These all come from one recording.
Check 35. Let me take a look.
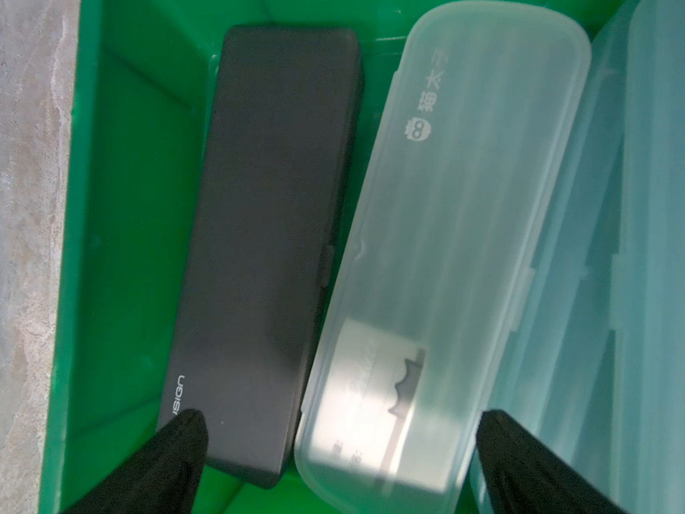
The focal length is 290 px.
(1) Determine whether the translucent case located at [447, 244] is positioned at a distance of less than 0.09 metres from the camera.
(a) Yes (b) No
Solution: (b) No
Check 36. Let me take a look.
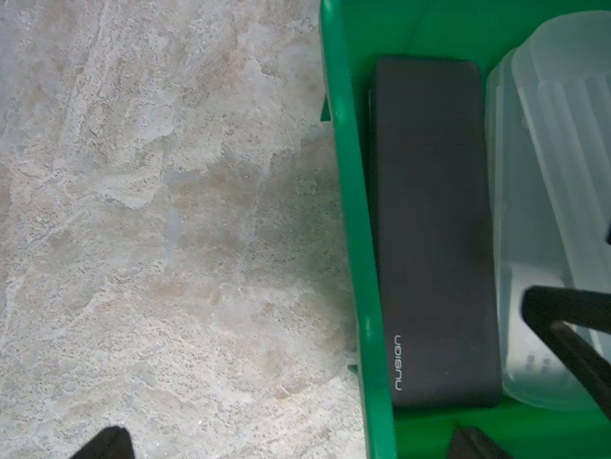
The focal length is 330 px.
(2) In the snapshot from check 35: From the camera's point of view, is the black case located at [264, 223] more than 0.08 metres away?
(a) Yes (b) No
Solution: (a) Yes
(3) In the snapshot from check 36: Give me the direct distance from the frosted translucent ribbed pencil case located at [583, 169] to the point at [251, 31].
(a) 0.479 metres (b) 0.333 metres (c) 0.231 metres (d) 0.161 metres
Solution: (c) 0.231 metres
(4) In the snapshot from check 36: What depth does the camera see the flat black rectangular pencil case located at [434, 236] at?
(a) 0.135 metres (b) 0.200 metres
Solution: (b) 0.200 metres
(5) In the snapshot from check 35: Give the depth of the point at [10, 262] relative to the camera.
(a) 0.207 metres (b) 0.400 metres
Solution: (a) 0.207 metres
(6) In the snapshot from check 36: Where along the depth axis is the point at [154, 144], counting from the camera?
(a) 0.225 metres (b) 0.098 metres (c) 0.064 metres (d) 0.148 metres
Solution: (a) 0.225 metres
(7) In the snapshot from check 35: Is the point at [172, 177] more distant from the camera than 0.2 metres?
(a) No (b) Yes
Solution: (a) No
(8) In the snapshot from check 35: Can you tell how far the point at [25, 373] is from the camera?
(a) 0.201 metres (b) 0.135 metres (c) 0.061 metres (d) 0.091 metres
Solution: (a) 0.201 metres
